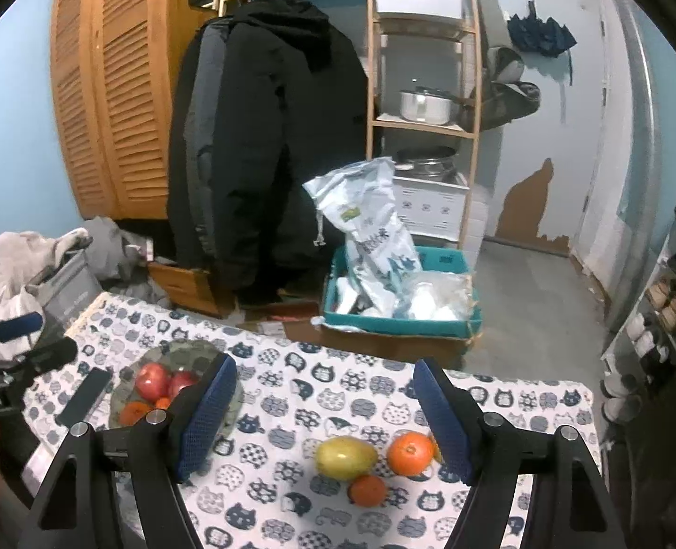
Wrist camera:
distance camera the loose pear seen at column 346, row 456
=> approx. 301 millimeters
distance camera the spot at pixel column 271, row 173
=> approx. 608 millimeters
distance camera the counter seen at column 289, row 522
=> approx. 262 millimeters
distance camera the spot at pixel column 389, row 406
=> approx. 412 millimeters
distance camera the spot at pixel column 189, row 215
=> approx. 693 millimeters
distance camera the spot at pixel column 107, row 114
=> approx. 620 millimeters
